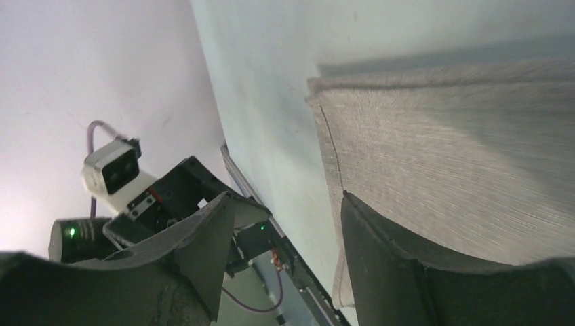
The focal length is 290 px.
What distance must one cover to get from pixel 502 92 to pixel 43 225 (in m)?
0.909

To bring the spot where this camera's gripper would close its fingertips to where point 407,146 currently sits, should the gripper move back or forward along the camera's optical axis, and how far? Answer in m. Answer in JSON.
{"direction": "forward", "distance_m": 0.032}

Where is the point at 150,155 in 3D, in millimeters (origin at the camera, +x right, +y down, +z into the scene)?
(-353, -19, 739)

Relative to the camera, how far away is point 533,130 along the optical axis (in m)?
0.117

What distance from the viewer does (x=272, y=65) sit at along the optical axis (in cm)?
32.2

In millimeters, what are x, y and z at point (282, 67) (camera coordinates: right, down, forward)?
(-8, -98, 301)

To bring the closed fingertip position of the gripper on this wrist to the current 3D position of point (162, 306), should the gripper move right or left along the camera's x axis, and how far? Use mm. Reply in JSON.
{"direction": "left", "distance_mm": 27}

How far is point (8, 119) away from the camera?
55.7 cm

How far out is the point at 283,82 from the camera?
1.015 feet

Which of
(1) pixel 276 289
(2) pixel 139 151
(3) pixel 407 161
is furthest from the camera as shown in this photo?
(1) pixel 276 289

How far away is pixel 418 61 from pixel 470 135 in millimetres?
47

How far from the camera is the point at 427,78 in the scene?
0.151m

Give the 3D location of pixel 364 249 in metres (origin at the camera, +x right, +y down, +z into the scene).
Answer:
(0.026, 0.030, 0.102)

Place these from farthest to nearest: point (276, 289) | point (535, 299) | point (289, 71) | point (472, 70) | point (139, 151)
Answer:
point (276, 289), point (139, 151), point (289, 71), point (472, 70), point (535, 299)

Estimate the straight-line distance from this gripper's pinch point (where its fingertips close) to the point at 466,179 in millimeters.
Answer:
96

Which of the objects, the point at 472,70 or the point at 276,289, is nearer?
the point at 472,70

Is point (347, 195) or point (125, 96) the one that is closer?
point (347, 195)

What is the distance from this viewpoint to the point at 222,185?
0.338 meters

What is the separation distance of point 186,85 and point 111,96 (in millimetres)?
160

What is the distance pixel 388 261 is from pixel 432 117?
10.8 centimetres

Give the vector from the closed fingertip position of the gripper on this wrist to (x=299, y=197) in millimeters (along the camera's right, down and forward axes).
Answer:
(14, 30, 252)

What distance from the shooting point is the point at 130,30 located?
0.579m

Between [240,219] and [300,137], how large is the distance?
0.373 feet

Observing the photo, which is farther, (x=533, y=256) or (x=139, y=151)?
(x=139, y=151)

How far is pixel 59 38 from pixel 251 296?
0.947 meters

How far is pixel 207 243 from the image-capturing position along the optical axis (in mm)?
99

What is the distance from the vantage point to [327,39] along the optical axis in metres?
0.217
